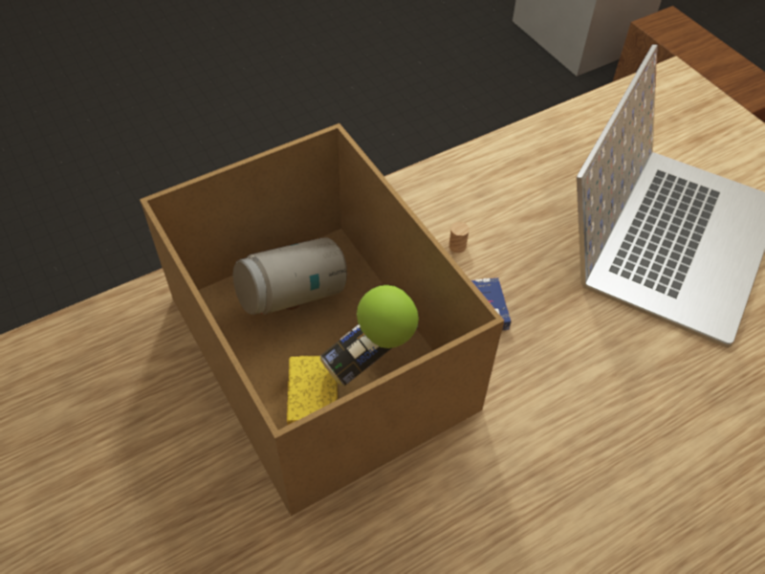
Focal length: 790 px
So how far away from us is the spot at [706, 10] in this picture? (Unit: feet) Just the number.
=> 10.7
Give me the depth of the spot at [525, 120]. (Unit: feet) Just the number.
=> 4.8
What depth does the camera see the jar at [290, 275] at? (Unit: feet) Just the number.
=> 3.6
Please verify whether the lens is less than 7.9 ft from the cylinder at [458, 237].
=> Yes
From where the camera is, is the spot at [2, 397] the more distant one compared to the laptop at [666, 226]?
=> No
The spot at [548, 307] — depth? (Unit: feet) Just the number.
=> 4.0
